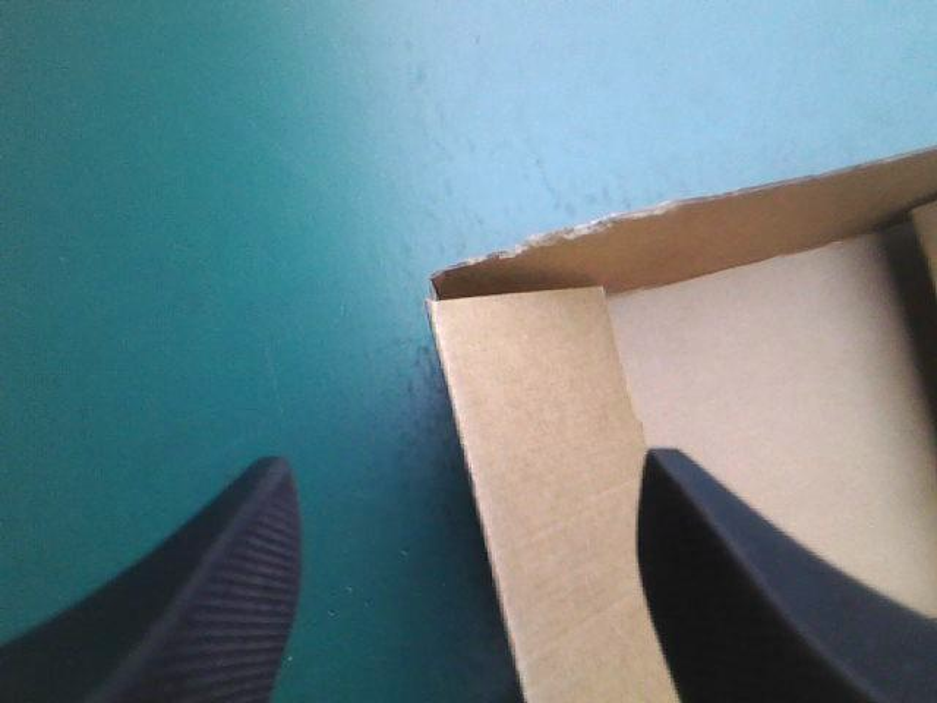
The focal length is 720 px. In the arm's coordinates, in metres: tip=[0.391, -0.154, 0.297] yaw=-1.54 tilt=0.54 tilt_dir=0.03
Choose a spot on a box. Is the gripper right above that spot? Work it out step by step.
Box: pixel (743, 330)
Where the gripper would land: (468, 468)
Offset right in the picture: about 0.128 m
Offset up in the picture: about 0.059 m
Picture right, in the arm's axes = (cos(yaw), sin(yaw)) = (cos(-1.54), sin(-1.54)) = (0.031, -1.000)
Picture up, in the arm's axes = (-sin(yaw), cos(yaw)) = (1.000, 0.031)
Move = offset right * picture right + offset up * picture up = 0.128 * (0.031, -1.000) + 0.059 * (1.000, 0.031) = (0.063, -0.126) m
New position = tip + move = (0.391, -0.154) + (0.063, -0.126) = (0.454, -0.280) m
Length of the move = sqrt(0.063^2 + (-0.126)^2) = 0.141 m
Lined up (within 0.02 m)? 0.141 >= 0.02, so no
